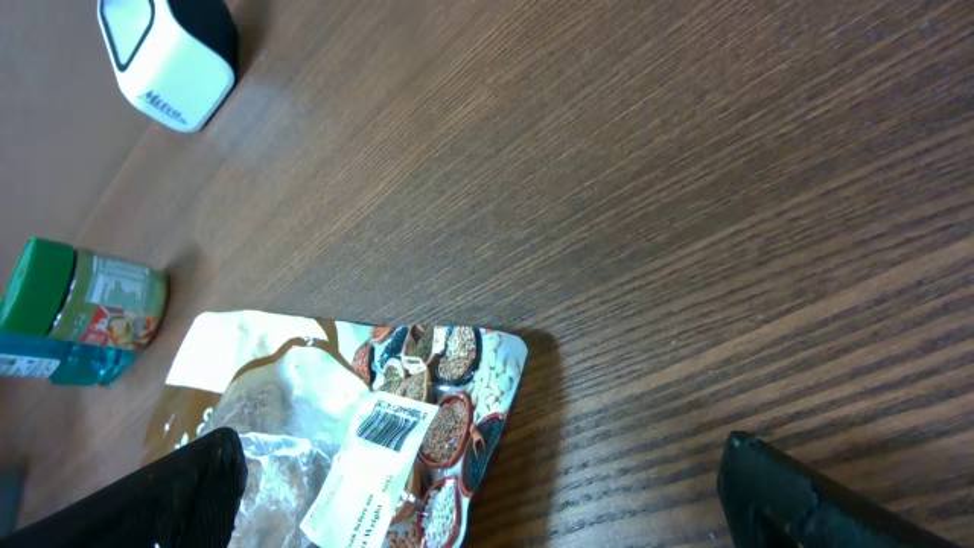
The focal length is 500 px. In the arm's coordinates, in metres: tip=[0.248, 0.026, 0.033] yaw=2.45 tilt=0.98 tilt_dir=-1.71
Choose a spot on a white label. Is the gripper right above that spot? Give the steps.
White label: pixel (350, 515)
Going straight down, the gripper lands at: (593, 455)
Offset right in the image ≈ -0.066 m
Offset up in the image ≈ -0.017 m
Image right, in the arm's axes = (cos(yaw), sin(yaw)) = (cos(2.45), sin(2.45)) = (-0.770, 0.638)
Image up, in the arm's axes = (-sin(yaw), cos(yaw)) = (-0.638, -0.770)
Move = offset right × image right + offset up × image up = -0.066 × (-0.770, 0.638) + (-0.017) × (-0.638, -0.770) = (0.062, -0.029) m
New position = tip + move = (0.248, 0.026) + (0.062, -0.029) = (0.310, -0.003) m
Length of the move = √(0.062² + (-0.029)²) = 0.068 m
Lined up (within 0.02 m)? 0.068 ≥ 0.02, so no
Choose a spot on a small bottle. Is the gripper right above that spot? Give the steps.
Small bottle: pixel (85, 297)
Going straight down, the gripper lands at: (593, 455)
Offset right in the image ≈ -0.340 m
Offset up in the image ≈ 0.096 m
Image right, in the arm's axes = (cos(yaw), sin(yaw)) = (cos(2.45), sin(2.45)) = (-0.770, 0.638)
Image up, in the arm's axes = (-sin(yaw), cos(yaw)) = (-0.638, -0.770)
Move = offset right × image right + offset up × image up = -0.340 × (-0.770, 0.638) + 0.096 × (-0.638, -0.770) = (0.201, -0.291) m
New position = tip + move = (0.248, 0.026) + (0.201, -0.291) = (0.449, -0.265) m
Length of the move = √(0.201² + (-0.291)²) = 0.354 m
Lined up (within 0.02 m)? 0.354 ≥ 0.02, so no
